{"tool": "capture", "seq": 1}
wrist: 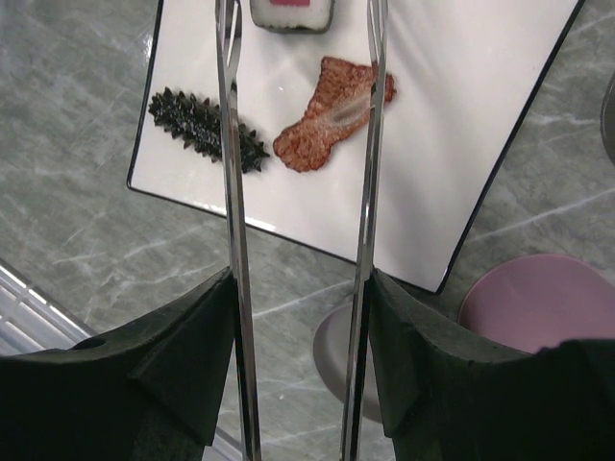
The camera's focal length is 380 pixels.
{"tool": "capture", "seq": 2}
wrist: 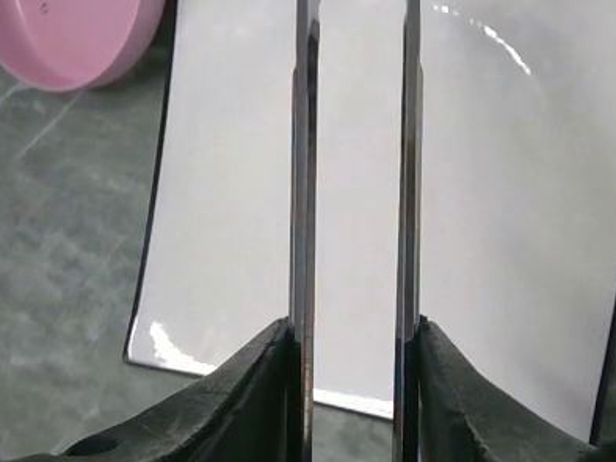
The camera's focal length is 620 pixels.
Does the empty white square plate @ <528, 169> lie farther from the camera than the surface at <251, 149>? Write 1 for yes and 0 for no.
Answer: 0
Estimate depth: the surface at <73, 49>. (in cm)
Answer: 32.6 cm.
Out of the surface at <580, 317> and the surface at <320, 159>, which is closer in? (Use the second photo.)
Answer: The surface at <580, 317>.
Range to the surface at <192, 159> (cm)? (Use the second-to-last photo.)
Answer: 24.1 cm.
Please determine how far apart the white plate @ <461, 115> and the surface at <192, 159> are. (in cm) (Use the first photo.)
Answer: 16.5 cm.
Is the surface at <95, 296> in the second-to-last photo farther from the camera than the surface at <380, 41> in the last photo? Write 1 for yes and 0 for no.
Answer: 1
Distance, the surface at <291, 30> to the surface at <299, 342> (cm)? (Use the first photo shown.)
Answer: 22.2 cm.
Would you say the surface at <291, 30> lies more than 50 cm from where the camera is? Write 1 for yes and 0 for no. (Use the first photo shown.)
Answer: 0
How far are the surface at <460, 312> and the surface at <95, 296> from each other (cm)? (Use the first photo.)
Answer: 29.1 cm.
